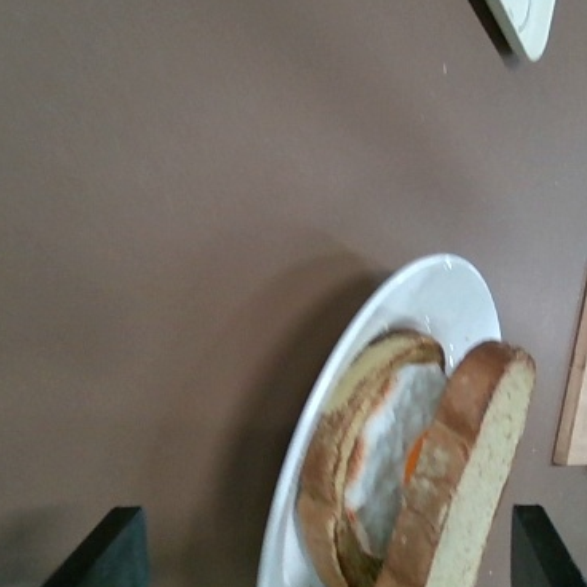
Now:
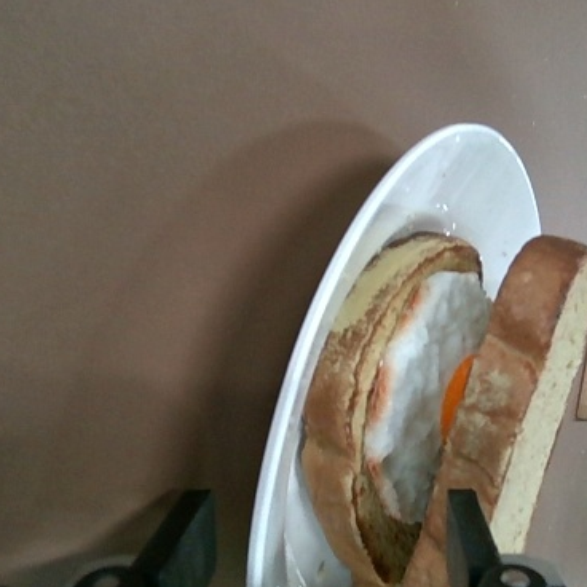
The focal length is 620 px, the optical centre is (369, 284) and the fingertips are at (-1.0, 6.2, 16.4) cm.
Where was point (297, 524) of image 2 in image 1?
[292, 556]
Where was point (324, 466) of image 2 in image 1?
[314, 512]
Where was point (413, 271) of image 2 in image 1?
[386, 367]
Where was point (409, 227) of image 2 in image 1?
[386, 327]
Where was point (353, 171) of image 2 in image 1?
[344, 286]
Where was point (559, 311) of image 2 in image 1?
[486, 406]
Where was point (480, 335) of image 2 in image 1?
[435, 416]
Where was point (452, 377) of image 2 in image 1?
[413, 446]
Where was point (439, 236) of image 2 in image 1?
[409, 335]
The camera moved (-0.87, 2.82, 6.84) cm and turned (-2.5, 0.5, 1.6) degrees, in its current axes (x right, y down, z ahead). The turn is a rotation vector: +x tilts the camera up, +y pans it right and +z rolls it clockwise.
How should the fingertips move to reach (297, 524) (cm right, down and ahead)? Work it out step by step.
In image 1: (292, 556)
Lens distortion: small
Corrected for the turn = (292, 556) rotated by (2.5, -0.5, -1.6) degrees = (295, 527)
Disparity in y = 527 − 524 = 3 px, too small to triangulate
Depth ≈ 19.5 cm
Right of the camera = (x − centre x) × depth / focal length = (297 − 369) × 19.5 / 620 = -2.3 cm
Down from the camera = (y − centre y) × depth / focal length = (524 − 284) × 19.5 / 620 = 7.5 cm
Offset = (right, down, depth) − fingertips = (-2.3, 7.5, 19.5) − (-1.0, 6.2, 16.4) = (-1.3, 1.3, 3.1) cm
If I closed now, would that point be between the fingertips? no
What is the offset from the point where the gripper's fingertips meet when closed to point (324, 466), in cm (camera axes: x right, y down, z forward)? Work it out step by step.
In image 1: (314, 512)
Lens distortion: small, but the shift is too small to rely on once the turn is undone
Depth ≈ 19.0 cm
Right of the camera = (x − centre x) × depth / focal length = (324 − 369) × 19.0 / 620 = -1.4 cm
Down from the camera = (y − centre y) × depth / focal length = (466 − 284) × 19.0 / 620 = 5.6 cm
Offset = (right, down, depth) − fingertips = (-1.4, 5.6, 19.0) − (-1.0, 6.2, 16.4) = (-0.4, -0.6, 2.6) cm
If I closed now, would that point be between the fingertips? no
